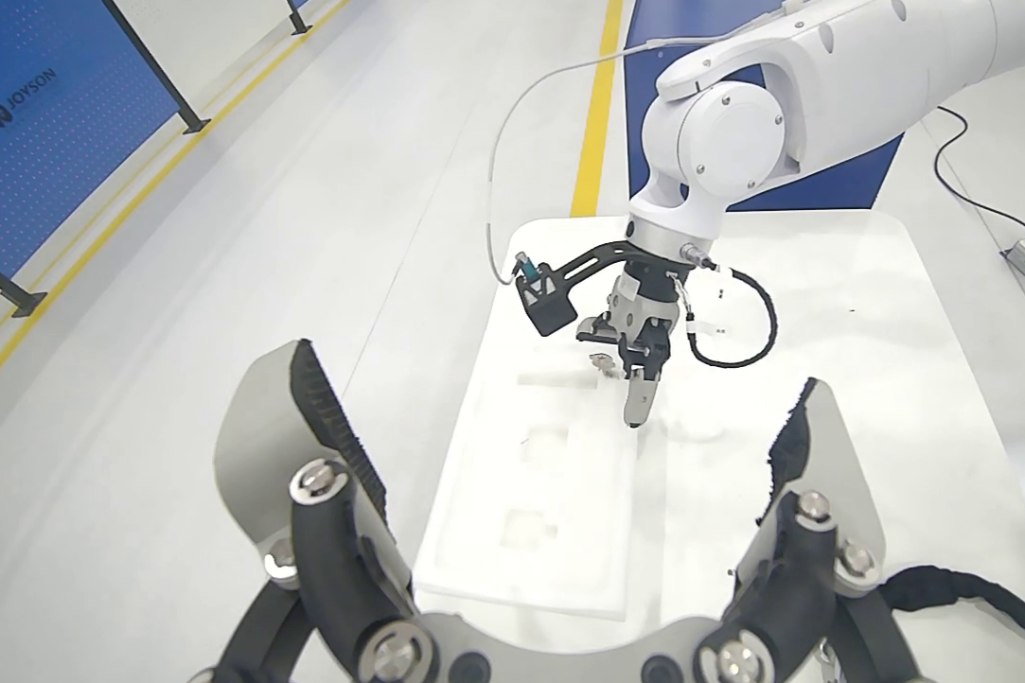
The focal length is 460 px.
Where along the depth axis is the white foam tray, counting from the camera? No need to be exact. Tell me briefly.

Somewhere near 45 cm.

